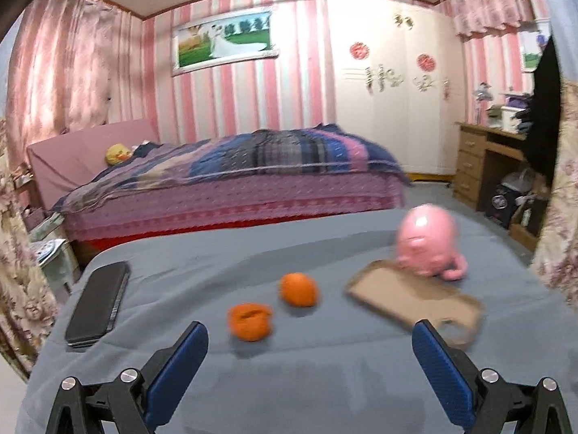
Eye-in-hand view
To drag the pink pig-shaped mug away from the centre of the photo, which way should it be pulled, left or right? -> Right
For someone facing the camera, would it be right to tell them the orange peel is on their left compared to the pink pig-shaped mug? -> No
